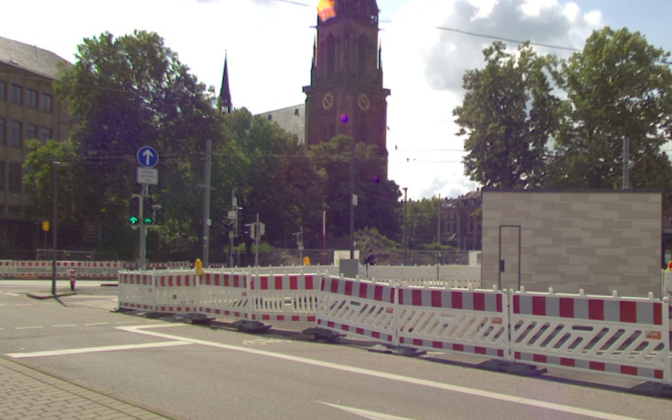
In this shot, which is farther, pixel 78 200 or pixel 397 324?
pixel 78 200

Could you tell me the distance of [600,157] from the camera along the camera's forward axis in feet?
153

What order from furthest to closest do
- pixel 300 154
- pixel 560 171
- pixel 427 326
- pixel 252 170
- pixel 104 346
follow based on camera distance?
pixel 300 154 → pixel 252 170 → pixel 560 171 → pixel 427 326 → pixel 104 346

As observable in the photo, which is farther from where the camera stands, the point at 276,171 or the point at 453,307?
the point at 276,171

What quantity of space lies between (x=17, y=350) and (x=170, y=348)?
7.42ft

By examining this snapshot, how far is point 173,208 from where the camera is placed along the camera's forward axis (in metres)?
54.9

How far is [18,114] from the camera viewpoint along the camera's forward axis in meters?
68.3

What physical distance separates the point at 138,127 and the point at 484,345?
153 feet

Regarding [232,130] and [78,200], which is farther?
[232,130]

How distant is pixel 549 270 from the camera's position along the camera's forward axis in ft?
40.8

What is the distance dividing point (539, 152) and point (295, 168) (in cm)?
2653

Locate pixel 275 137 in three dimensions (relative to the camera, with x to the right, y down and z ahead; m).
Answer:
(-5.83, -7.02, 64.10)

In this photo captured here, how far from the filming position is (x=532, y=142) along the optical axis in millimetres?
54450

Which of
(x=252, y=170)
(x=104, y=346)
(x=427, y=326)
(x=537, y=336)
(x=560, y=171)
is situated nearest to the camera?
(x=104, y=346)

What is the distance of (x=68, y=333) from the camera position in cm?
1263

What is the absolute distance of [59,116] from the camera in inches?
2845

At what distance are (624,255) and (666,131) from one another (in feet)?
141

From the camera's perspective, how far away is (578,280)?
12282 millimetres

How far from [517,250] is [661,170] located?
4435 cm

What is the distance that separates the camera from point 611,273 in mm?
12159

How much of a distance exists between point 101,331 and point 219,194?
44.9 m

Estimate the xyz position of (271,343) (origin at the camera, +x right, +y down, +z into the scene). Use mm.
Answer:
(-1111, 2306, 11102)

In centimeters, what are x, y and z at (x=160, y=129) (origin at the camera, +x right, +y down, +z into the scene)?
(-1540, -694, 5790)
